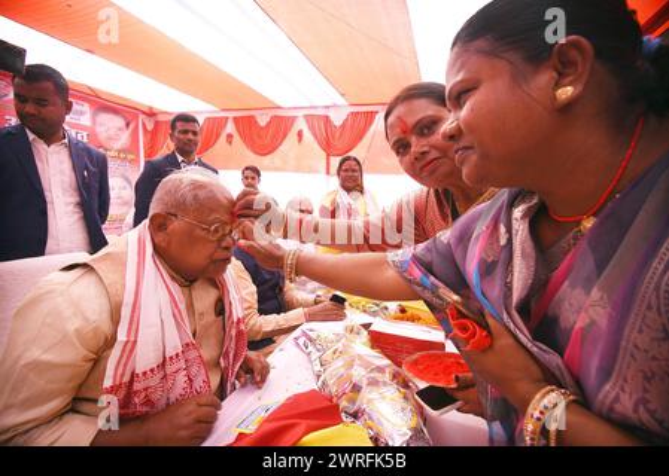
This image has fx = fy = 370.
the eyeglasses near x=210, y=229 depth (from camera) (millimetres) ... 800
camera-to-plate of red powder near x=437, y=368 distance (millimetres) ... 769
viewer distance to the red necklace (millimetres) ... 503
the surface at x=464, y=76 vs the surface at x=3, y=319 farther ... surface at x=3, y=319
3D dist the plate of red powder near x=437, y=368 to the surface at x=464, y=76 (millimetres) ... 563
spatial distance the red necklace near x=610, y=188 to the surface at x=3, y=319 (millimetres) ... 1204
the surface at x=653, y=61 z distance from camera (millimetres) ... 486
